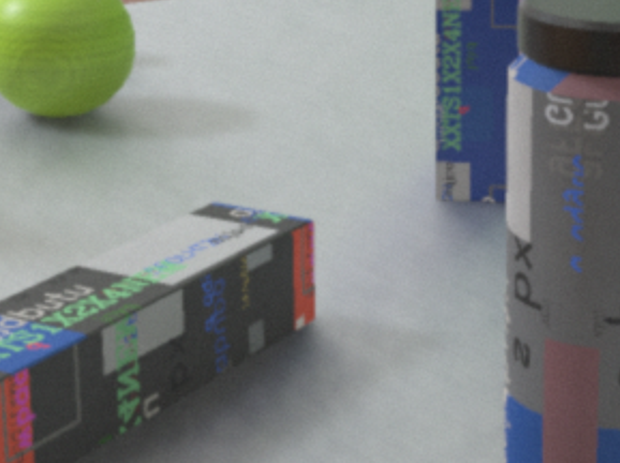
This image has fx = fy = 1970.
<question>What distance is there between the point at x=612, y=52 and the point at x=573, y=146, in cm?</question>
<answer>2.8 cm</answer>
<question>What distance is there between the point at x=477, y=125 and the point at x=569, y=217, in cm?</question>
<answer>30.9 cm</answer>
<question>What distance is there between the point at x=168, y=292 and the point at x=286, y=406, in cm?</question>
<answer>5.3 cm</answer>
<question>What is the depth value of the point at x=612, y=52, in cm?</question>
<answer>50.9 cm</answer>
